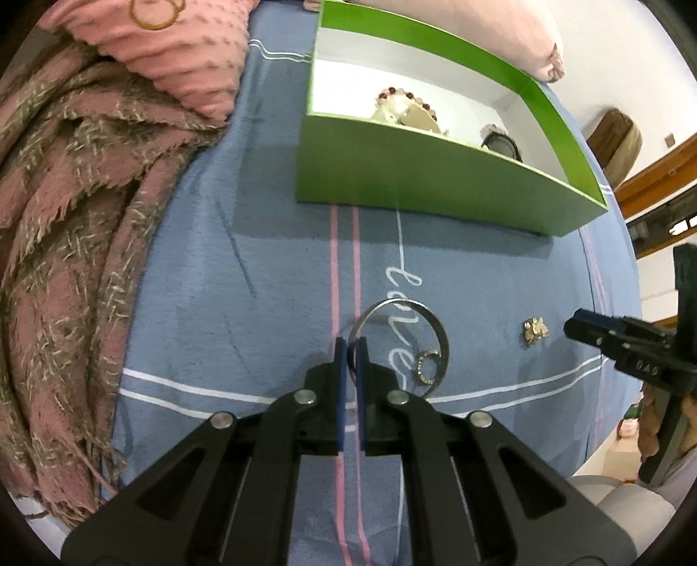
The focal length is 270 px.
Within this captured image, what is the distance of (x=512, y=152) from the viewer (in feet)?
0.636

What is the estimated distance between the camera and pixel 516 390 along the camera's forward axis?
167mm

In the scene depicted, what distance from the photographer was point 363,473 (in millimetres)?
127

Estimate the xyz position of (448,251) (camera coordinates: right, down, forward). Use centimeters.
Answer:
(7.1, -1.8, 18.0)

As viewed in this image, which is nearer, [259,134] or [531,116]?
[259,134]

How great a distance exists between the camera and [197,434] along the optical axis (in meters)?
0.057

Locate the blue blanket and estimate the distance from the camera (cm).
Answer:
[270,279], 14.4 cm

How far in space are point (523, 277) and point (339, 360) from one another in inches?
7.37

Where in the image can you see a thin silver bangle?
(436, 325)

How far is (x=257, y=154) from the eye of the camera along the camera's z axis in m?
0.161

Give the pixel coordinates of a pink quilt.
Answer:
(187, 52)

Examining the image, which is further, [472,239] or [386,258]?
[472,239]

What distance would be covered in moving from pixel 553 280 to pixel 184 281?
30.8 cm

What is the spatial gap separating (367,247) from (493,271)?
0.106m

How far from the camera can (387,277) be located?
6.41 inches

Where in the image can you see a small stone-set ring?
(421, 365)

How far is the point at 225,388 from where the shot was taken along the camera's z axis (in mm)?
122

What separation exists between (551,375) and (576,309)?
9.1 centimetres

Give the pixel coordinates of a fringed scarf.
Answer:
(65, 227)

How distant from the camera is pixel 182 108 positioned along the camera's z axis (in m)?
0.127

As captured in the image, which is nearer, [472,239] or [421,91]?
[472,239]

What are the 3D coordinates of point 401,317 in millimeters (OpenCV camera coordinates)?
(32, 24, 159)
